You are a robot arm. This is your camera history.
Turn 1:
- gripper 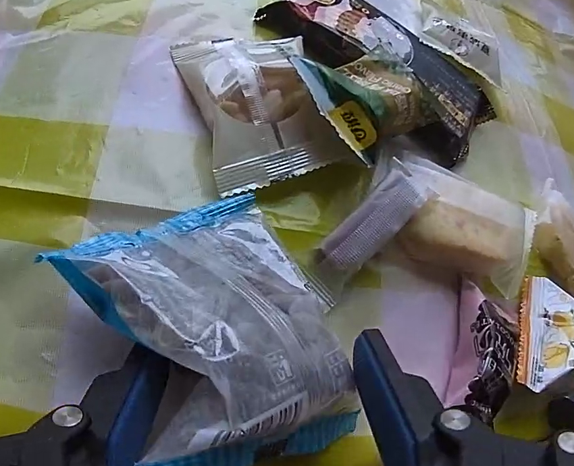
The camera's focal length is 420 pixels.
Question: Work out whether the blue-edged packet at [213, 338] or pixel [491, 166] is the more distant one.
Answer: Pixel [491, 166]

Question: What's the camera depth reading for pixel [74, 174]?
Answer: 5.5 in

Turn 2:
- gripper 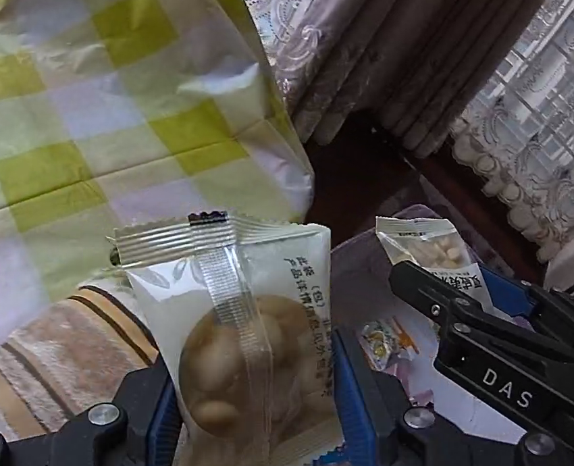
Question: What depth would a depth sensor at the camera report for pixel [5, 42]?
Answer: 9.8 in

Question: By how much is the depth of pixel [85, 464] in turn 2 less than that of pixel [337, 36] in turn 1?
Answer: 5.2 in

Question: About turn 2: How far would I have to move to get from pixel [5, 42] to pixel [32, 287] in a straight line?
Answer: 8.5 in

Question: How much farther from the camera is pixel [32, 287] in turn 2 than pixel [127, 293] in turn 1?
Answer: 3.0 in

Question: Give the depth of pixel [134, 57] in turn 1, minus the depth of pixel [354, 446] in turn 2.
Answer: 3.4 in

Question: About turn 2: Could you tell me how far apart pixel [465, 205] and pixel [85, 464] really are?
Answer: 78.5 in

